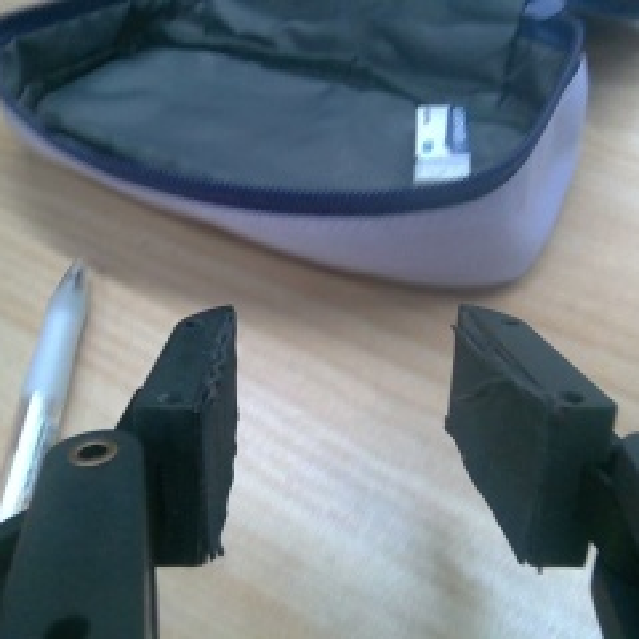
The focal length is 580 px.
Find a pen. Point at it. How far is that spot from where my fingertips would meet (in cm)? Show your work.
Where the fingertips would meet: at (343, 352), depth ≈ 11.2 cm
Pen: at (38, 387), depth ≈ 15.6 cm
Ahead = object depth - fingertip depth = 15.6 - 11.2 = 4.4 cm
Right of the fingertips ≈ -7.9 cm
Down from the fingertips ≈ 1.2 cm
Distance = √(ahead² + right² + down²) = √(4.4² + (-7.9)² + 1.2²) = 9.1 cm
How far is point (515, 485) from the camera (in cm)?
7.8
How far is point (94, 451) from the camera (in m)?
0.07
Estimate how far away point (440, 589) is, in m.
0.12
